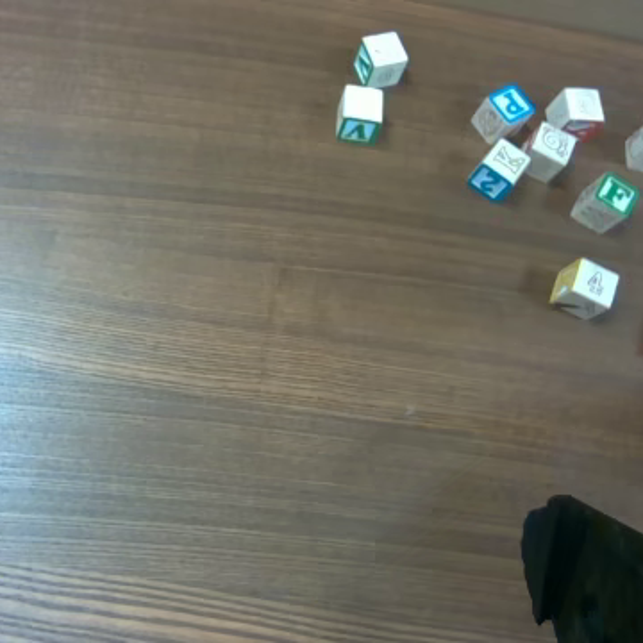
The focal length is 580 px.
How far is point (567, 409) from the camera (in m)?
0.414
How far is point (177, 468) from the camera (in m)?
0.375
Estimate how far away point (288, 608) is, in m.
0.356
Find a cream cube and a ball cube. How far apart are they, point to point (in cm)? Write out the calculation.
Cream cube: pixel (381, 56), depth: about 46.2 cm
Ball cube: pixel (501, 116), depth: about 45.8 cm
Difference in the image plane: about 10.7 cm
Depth difference = 46.2 - 45.8 = 0.4 cm
Total distance = sqrt(difference in the image plane^2 + depth difference^2) = sqrt(10.7^2 + 0.4^2) = 10.7 cm
